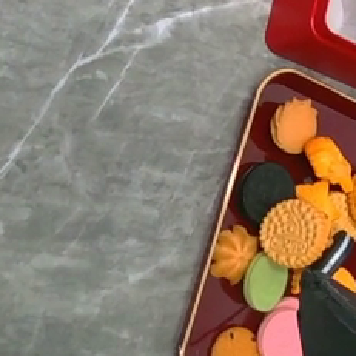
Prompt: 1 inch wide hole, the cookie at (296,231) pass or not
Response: No.

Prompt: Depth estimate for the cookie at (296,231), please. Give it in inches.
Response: 16.3 inches.

